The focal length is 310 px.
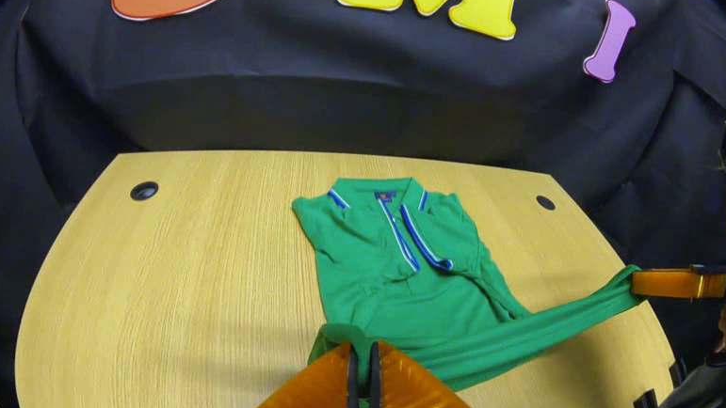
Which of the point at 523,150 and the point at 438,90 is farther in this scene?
the point at 523,150

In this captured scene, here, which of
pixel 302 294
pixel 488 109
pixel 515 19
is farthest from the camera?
pixel 488 109

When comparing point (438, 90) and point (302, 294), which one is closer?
point (302, 294)

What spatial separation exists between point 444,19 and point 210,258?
581 millimetres

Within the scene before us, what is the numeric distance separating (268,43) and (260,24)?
44 millimetres

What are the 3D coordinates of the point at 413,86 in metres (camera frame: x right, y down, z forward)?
(0.093, -0.250, 0.518)

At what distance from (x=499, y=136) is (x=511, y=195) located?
0.156 metres

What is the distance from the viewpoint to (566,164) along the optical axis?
711 mm

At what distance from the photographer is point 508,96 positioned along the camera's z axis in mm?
551

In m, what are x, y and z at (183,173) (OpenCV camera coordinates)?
(-0.340, -0.072, 0.496)

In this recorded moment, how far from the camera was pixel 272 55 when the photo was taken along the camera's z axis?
1.438ft

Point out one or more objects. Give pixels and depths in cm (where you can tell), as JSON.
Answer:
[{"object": "green shirt", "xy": [397, 268]}, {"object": "worktop", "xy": [174, 297], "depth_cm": 30.0}]

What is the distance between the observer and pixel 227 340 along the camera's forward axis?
0.898 ft

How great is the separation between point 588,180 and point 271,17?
990mm

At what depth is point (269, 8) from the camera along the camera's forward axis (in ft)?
1.242

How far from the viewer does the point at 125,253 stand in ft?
1.084

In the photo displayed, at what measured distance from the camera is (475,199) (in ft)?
1.863

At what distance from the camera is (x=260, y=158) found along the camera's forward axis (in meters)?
0.568
